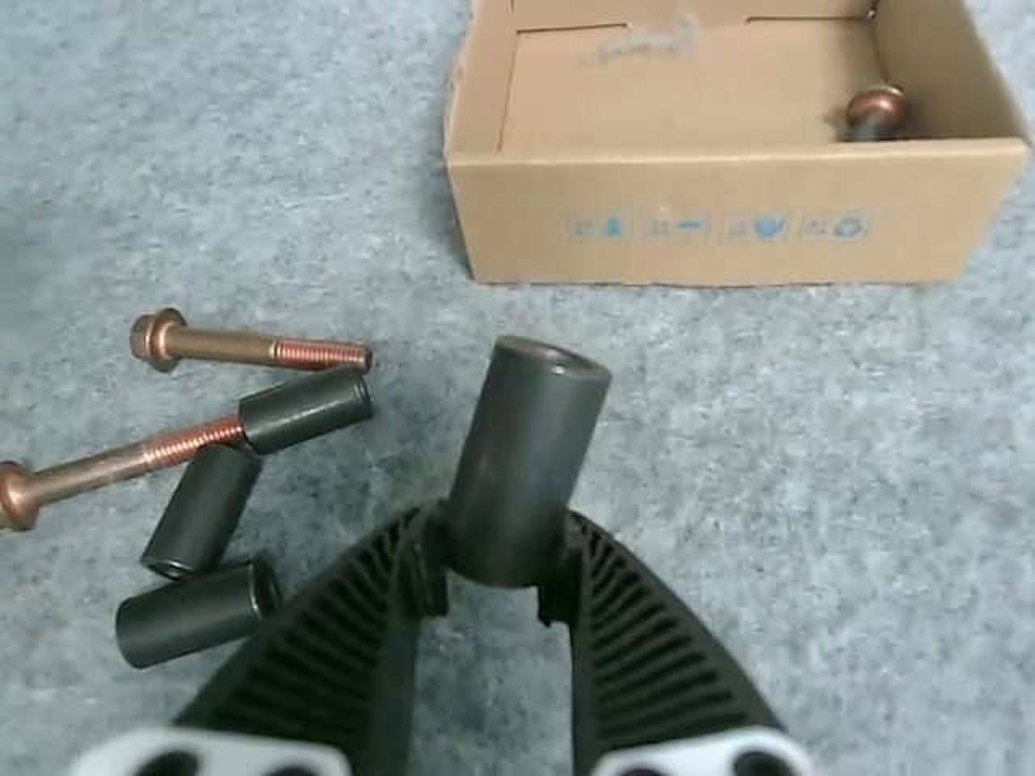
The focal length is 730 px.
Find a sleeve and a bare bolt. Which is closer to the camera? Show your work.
Sleeve: at (521, 459), depth ≈ 11.0 cm
Bare bolt: at (245, 346), depth ≈ 22.6 cm
Comparison: 11.0 < 22.6
Closer: sleeve
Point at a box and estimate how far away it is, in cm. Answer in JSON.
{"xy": [728, 220], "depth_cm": 21.1}
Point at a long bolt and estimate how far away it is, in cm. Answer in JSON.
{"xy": [99, 469], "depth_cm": 20.8}
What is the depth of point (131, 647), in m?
0.175
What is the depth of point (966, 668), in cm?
16.5
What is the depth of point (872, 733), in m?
0.160
